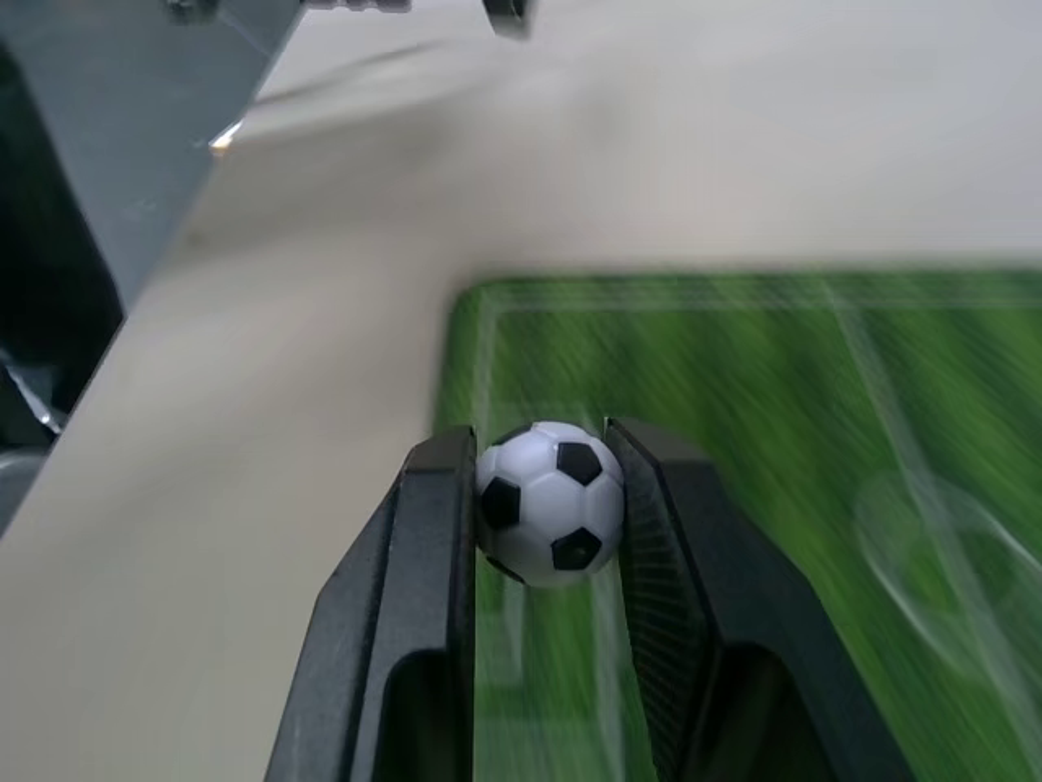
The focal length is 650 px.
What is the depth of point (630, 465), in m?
0.087
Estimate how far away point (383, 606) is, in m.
0.062
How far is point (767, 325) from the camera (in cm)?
18.6
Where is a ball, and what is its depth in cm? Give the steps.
Position in the image: (552, 502)
Edge pixels: (547, 420), (553, 585)
Size in pixels = sqrt((553 - 547)^2 + (585 - 420)^2) = 165 px
Actual size ≈ 2.3 cm
Depth = focal length * actual size / size in pixels = 650 * 2.3 / 165 = 9.1 cm
